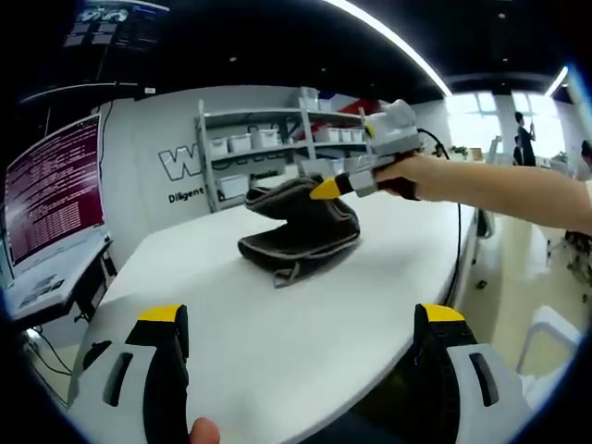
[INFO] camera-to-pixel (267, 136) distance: 2.42 meters
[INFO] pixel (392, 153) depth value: 0.24 meters
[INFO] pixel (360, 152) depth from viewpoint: 4.25 meters
